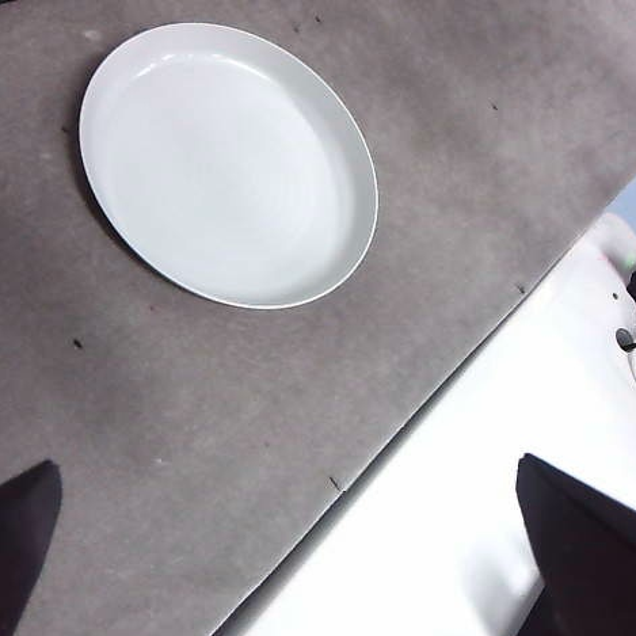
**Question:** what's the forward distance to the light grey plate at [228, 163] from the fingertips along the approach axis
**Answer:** Around 284 millimeters forward.

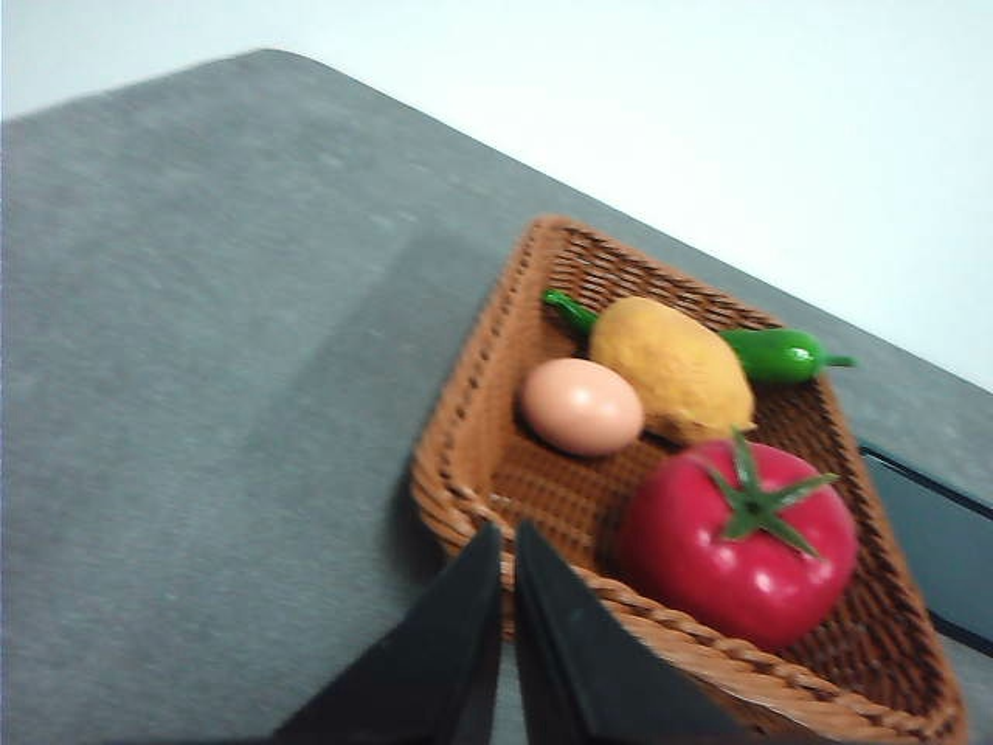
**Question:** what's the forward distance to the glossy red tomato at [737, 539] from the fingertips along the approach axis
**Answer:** Around 95 millimeters forward.

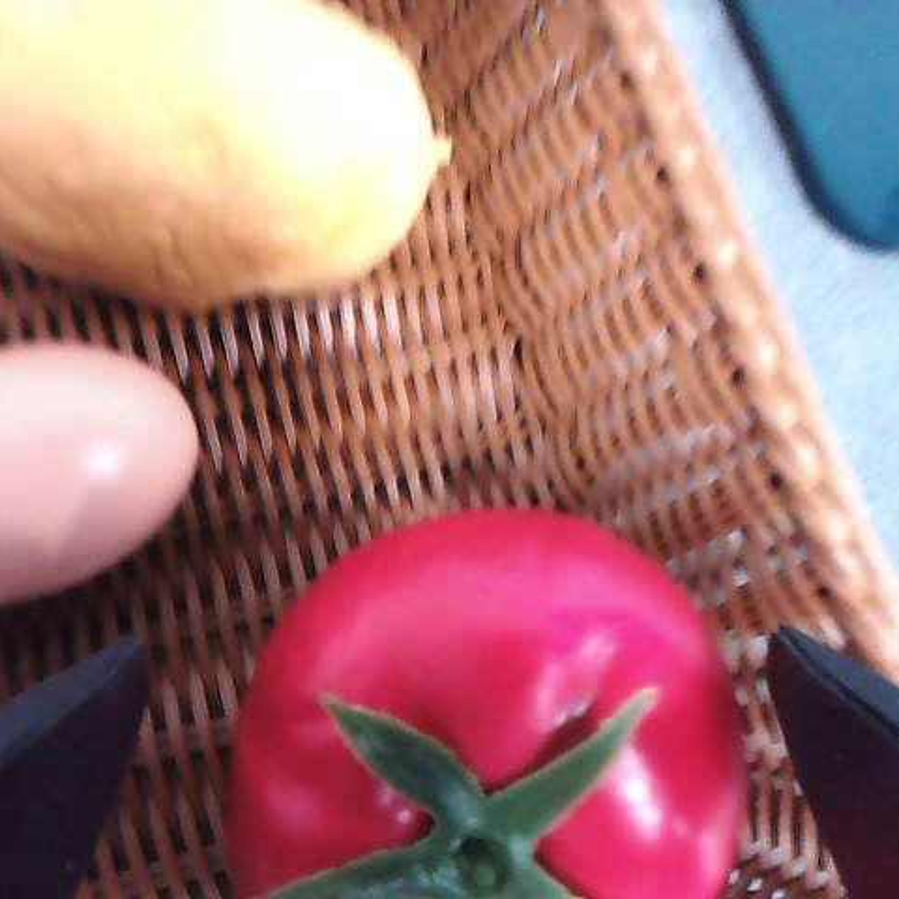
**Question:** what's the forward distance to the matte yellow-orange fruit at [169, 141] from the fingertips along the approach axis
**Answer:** Around 47 millimeters forward.

